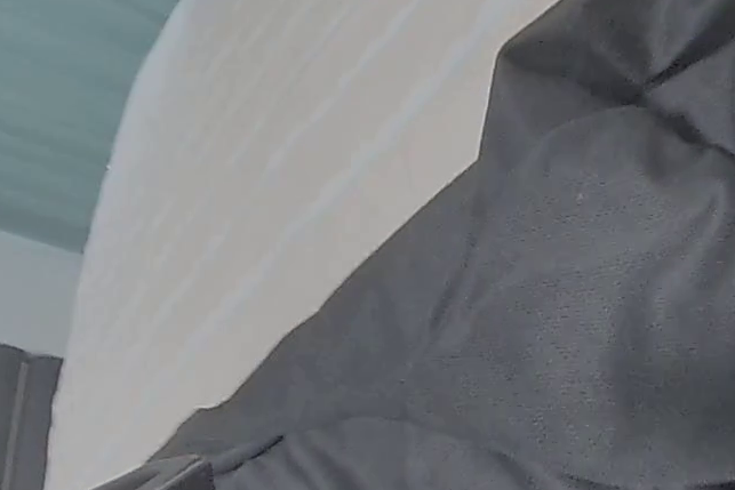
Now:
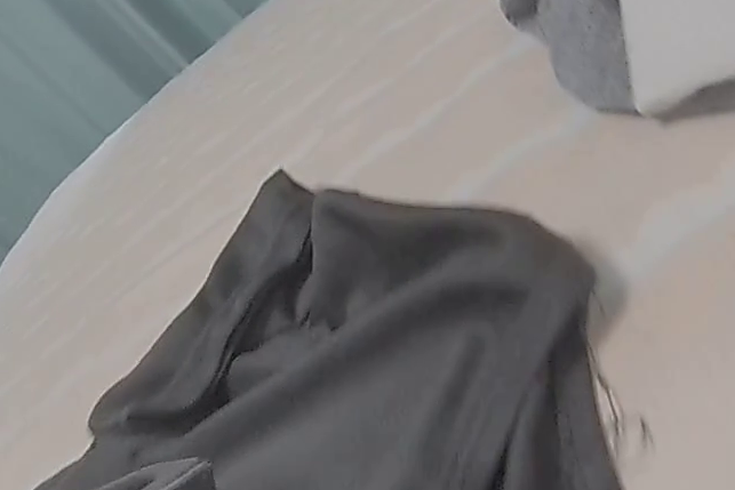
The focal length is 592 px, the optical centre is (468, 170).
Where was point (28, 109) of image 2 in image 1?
[82, 21]
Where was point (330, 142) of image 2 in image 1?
out of view
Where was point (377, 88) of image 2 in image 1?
out of view
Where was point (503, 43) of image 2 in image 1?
out of view
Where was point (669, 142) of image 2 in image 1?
out of view
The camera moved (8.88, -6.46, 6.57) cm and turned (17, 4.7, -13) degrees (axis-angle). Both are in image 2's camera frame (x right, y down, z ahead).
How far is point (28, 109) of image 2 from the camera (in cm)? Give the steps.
Match in image 1: (82, 21)
Lens distortion: too large to triangulate
Depth ≈ 143.9 cm
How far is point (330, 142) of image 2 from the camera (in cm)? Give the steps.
Match in image 1: out of view, so can't triangulate
Depth ≈ 34.5 cm
